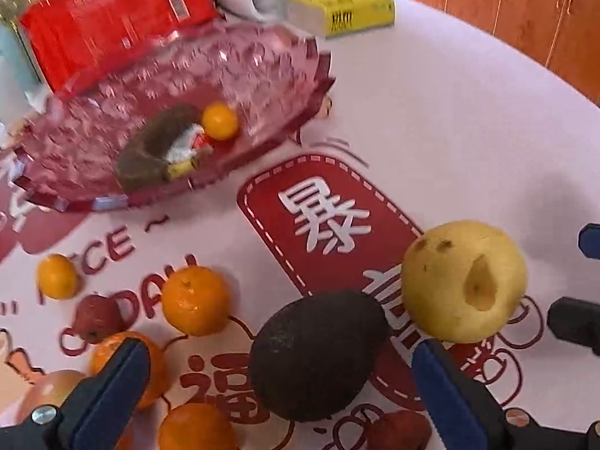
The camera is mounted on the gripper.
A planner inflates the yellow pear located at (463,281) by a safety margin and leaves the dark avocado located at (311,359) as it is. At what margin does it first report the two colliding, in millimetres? 12
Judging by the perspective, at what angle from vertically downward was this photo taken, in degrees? 37
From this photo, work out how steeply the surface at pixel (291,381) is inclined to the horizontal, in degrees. 28
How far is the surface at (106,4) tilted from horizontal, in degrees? 72
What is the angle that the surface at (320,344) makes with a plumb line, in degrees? 67
